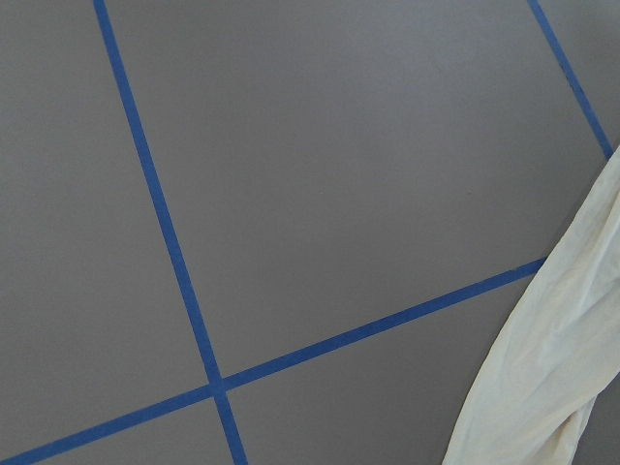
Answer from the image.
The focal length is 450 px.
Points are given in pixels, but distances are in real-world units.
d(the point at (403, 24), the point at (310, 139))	0.149 metres
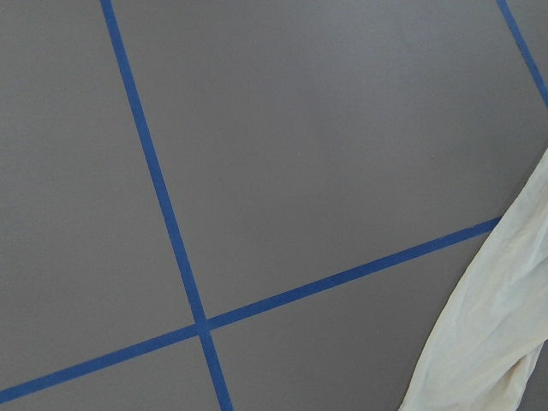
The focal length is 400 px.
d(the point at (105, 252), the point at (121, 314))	0.056 metres
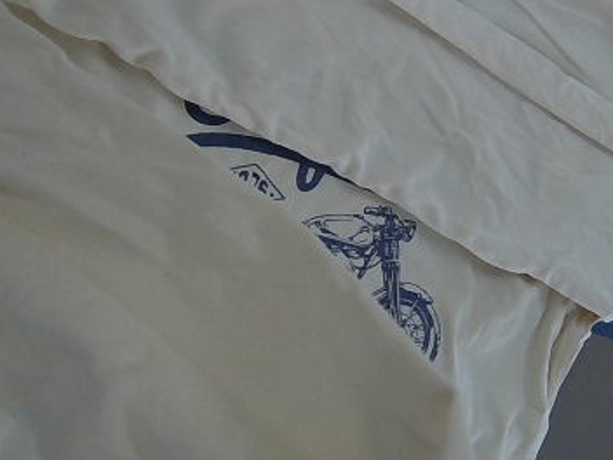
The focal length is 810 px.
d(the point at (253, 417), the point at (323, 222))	0.211 metres
